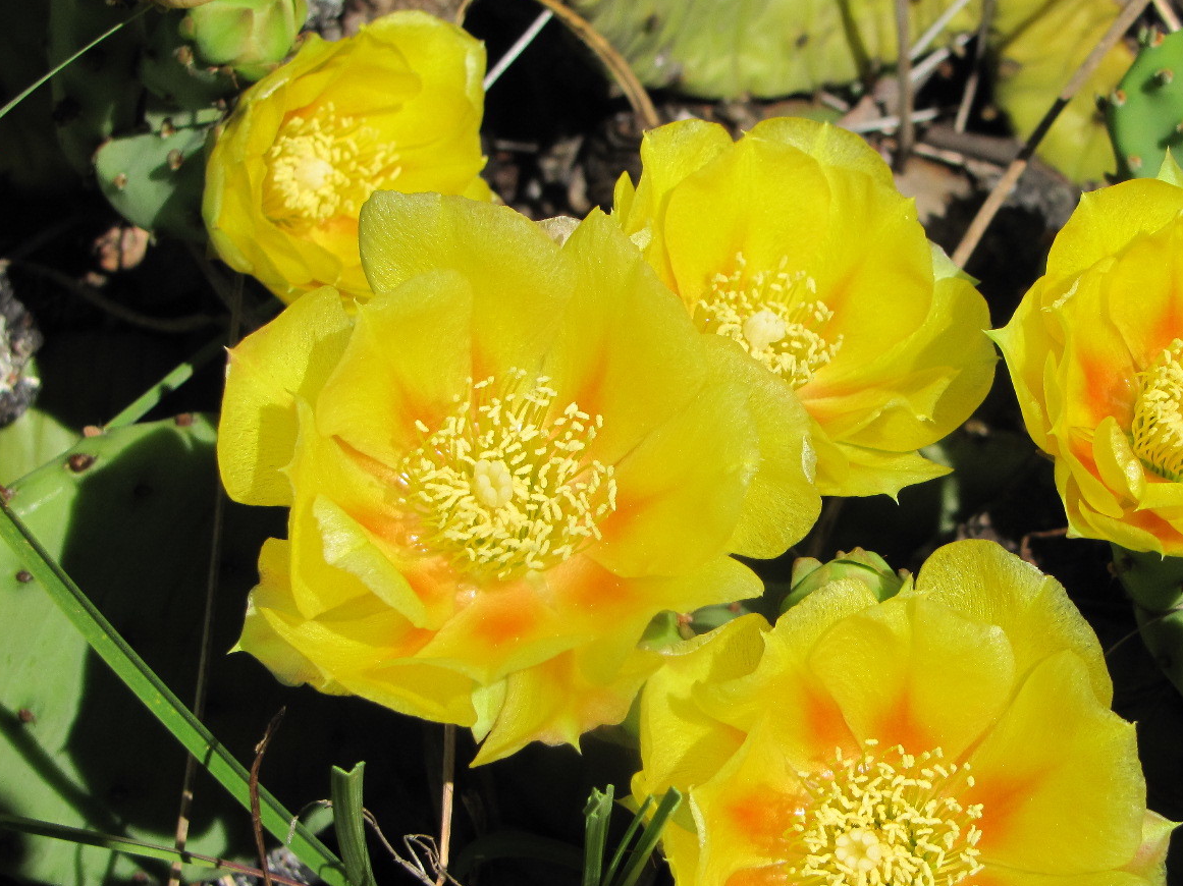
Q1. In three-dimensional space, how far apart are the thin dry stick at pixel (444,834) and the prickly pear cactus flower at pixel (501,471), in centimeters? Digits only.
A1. 5.8

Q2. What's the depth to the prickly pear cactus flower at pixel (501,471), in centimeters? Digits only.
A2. 25.6

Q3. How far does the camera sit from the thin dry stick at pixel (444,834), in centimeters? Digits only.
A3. 27.7

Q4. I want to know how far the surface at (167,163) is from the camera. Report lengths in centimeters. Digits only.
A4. 30.7

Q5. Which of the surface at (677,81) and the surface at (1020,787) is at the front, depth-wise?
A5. surface at (1020,787)

